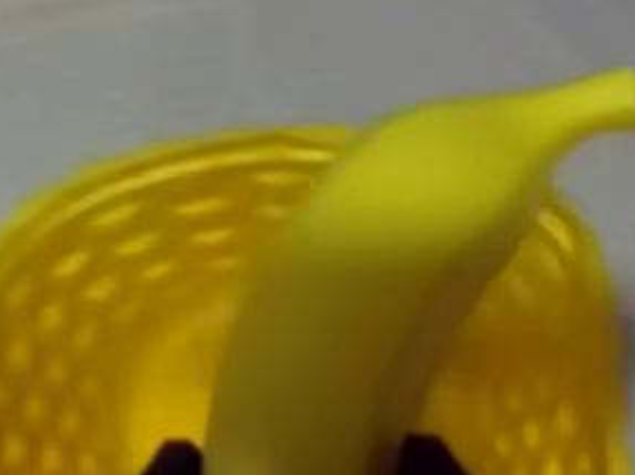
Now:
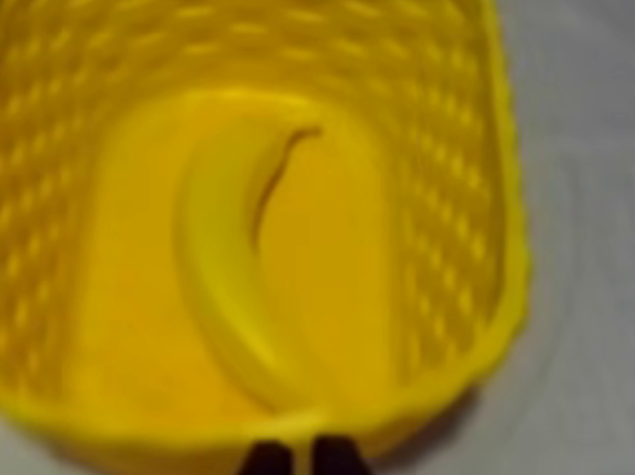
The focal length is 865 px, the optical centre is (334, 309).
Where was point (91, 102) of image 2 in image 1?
[104, 353]
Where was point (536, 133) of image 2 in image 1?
[633, 306]
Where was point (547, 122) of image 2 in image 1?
out of view
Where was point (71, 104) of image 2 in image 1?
[81, 371]
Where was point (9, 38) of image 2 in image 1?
out of view
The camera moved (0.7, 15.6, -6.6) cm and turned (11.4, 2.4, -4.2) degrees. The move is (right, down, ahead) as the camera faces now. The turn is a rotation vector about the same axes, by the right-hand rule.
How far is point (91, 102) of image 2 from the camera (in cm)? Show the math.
Same point in image 1: (104, 353)
Lens distortion: too large to triangulate
Depth ≈ 35.1 cm
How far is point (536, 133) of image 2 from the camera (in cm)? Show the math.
Same point in image 1: (633, 306)
Lens distortion: too large to triangulate
Depth ≈ 39.3 cm
